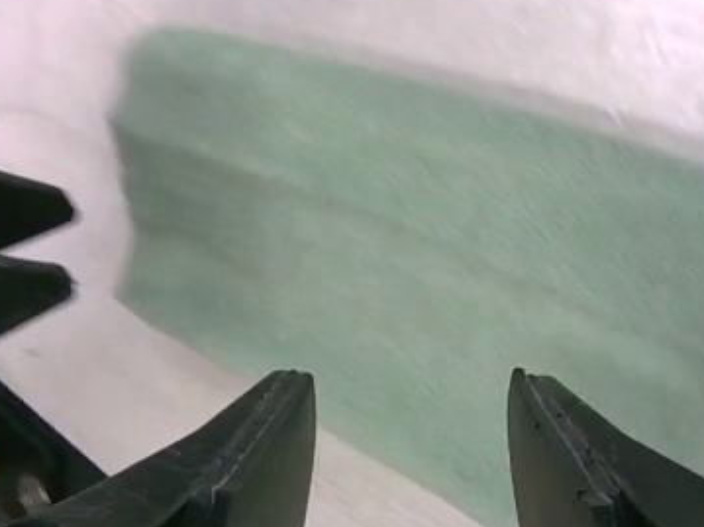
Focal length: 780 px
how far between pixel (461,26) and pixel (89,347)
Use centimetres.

About 27.5 centimetres, straight-line.

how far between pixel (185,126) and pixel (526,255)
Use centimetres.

About 17.2 centimetres, straight-line.

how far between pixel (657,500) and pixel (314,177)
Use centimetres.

About 23.1 centimetres, straight-line.

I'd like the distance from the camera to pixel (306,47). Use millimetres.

It's roughly 291 millimetres from the lens.

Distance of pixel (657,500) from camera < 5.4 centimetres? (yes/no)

no

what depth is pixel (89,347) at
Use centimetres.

Roughly 42.1 centimetres from the viewpoint.

